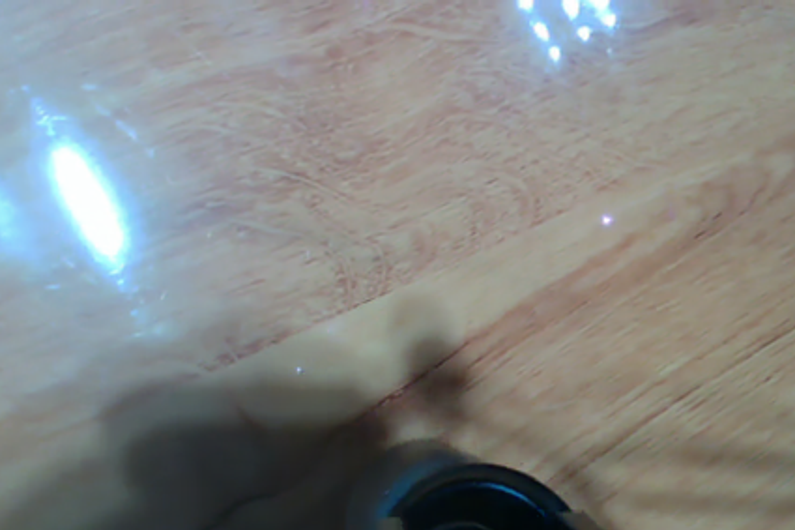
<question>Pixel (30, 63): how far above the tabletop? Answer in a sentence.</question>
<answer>Its height is 0 mm.</answer>
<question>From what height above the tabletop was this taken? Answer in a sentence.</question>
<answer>The camera is at 330 mm.</answer>
